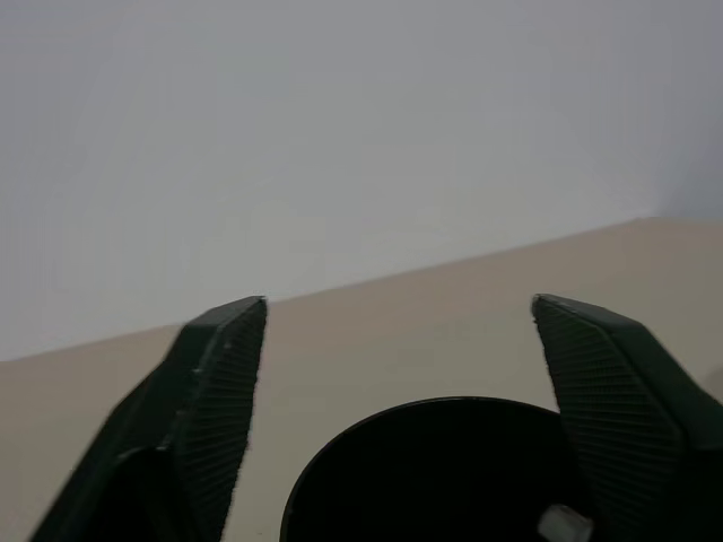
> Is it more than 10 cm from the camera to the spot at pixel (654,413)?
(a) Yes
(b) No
(b)
